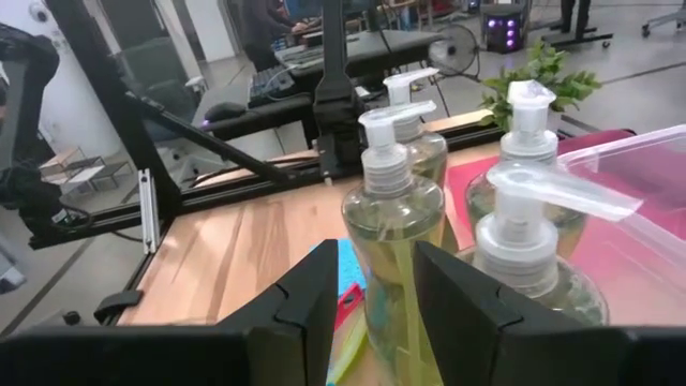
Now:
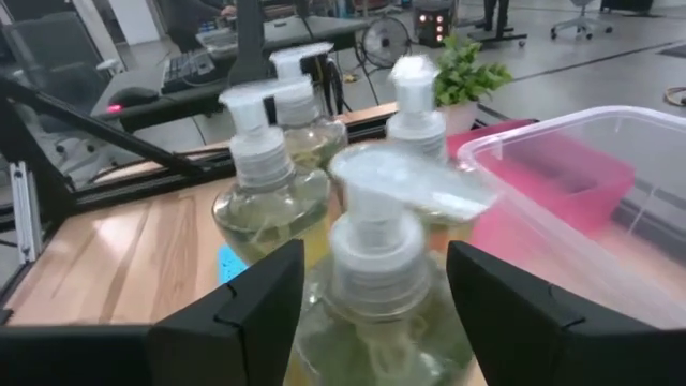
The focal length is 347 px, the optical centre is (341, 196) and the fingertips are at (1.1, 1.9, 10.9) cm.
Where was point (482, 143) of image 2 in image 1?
[578, 156]
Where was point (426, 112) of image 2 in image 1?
[539, 131]
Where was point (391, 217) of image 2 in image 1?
[533, 219]
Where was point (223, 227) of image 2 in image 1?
[352, 227]
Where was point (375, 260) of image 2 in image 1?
[519, 252]
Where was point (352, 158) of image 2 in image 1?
[502, 172]
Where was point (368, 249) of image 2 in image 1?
[512, 243]
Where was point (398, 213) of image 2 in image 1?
[538, 216]
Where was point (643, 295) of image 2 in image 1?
out of view
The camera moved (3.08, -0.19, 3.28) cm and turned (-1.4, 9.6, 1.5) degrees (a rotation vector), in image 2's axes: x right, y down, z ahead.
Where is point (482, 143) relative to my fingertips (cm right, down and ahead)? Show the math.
Match in image 1: (578, 156)
Lens distortion: small, but there's too little parallax to triangulate reliably
Depth ~ 29.3 cm
Right of the camera = (x - centre x) * depth / focal length = (482 - 341) * 29.3 / 347 = 11.9 cm
Down from the camera = (y - centre y) * depth / focal length = (143 - 196) * 29.3 / 347 = -4.5 cm
Offset = (right, down, depth) - fingertips = (11.9, -4.5, 29.3) - (1.1, 1.9, 10.9) = (10.8, -6.4, 18.4) cm
Would the fingertips close on that exact spot? no
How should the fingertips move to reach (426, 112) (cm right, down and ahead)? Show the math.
Match in image 1: (539, 131)
Lens distortion: small
With the camera's turn undone = (539, 131) rotated by (1.4, -9.6, -1.5) degrees = (467, 123)
Shift in x = 467 - 426 = 41 px
Pixels from centre = 467 - 341 = 126 px
Depth = (focal length * move right - pixels from centre * move ahead) / shift = (347 * 3.08 - 126 * 3.28) / 41 = (1068.76 - 413.28) / 41 = 655.48 / 41 = 16.0 cm
Right of the camera = (x - centre x) * depth / focal length = (426 - 341) * 16.0 / 347 = 3.9 cm
Down from the camera = (y - centre y) * depth / focal length = (112 - 196) * 16.0 / 347 = -3.9 cm
Offset = (right, down, depth) - fingertips = (3.9, -3.9, 16.0) - (1.1, 1.9, 10.9) = (2.8, -5.8, 5.1) cm
Would the fingertips close on that exact spot? no
